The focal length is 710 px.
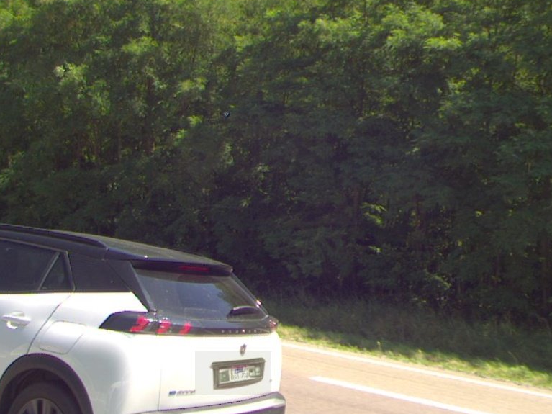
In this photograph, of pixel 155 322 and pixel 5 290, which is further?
pixel 5 290

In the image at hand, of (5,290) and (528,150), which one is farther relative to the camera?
(528,150)

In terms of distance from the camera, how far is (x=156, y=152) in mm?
28613

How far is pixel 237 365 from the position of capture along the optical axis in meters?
3.41

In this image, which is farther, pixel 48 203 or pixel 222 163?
pixel 48 203

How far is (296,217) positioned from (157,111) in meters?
8.08

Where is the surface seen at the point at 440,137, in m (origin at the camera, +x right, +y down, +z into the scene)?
(4.29, -1.72, 18.73)

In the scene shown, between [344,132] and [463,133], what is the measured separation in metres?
3.82

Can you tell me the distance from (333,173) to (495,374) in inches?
364

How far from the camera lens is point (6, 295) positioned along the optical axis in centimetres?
442

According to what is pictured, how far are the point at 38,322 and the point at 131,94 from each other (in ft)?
78.7

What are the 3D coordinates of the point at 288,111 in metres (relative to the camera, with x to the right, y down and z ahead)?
(0.38, -2.82, 22.45)

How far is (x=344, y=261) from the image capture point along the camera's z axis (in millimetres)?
22350

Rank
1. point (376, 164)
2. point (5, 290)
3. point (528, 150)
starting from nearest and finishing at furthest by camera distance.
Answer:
point (5, 290), point (528, 150), point (376, 164)

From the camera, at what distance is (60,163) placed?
3567cm

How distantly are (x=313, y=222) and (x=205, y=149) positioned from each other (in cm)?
430

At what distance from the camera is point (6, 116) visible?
96.7 ft

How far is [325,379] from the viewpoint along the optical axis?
329 cm

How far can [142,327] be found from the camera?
379cm

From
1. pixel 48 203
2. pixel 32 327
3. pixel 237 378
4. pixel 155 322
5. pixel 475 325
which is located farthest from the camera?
pixel 48 203

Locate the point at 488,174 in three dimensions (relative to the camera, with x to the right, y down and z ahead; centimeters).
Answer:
(603, -86, 2022)

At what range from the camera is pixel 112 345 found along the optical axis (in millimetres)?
3780

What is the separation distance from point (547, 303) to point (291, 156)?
889 cm
